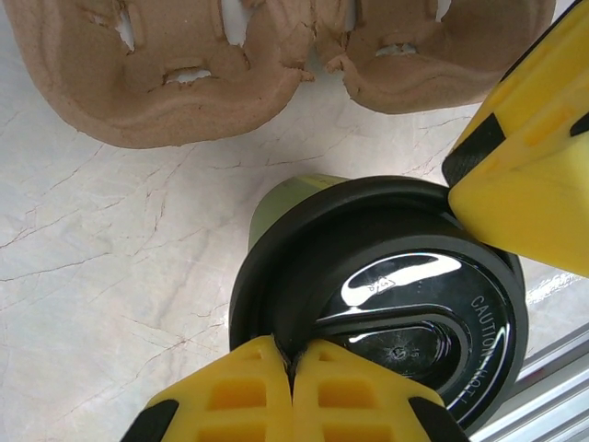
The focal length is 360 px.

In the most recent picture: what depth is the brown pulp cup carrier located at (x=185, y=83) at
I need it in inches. 6.3 inches.
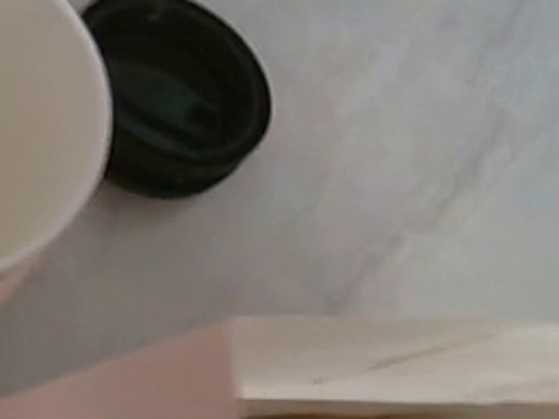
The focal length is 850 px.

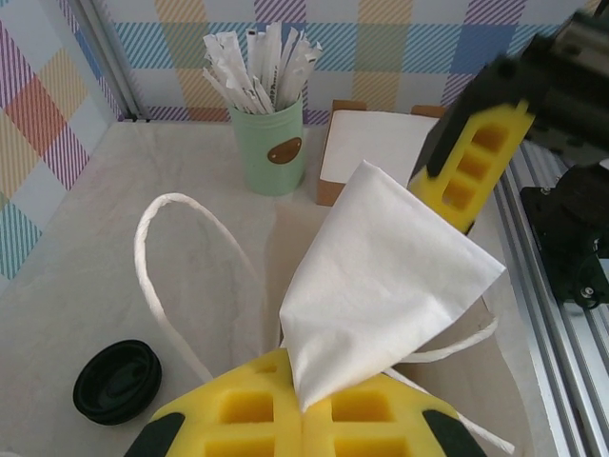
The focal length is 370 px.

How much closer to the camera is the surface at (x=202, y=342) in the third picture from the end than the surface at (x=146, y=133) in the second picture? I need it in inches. 5.6 inches.
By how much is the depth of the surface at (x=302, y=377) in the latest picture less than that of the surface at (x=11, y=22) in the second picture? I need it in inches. 5.7 inches.
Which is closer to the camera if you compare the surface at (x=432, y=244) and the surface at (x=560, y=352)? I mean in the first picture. The surface at (x=432, y=244).
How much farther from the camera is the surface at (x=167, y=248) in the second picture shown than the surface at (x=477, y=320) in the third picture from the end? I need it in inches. 10.7 inches.
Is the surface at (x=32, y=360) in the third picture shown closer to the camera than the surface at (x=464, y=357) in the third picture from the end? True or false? False.
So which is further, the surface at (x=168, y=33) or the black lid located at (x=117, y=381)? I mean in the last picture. The surface at (x=168, y=33).
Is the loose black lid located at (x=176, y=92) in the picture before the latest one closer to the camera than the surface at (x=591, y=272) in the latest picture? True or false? True.
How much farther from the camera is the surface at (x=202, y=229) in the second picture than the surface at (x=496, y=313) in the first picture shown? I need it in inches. 11.1 inches.
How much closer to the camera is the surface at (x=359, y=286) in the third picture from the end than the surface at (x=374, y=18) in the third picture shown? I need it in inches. 21.1 inches.
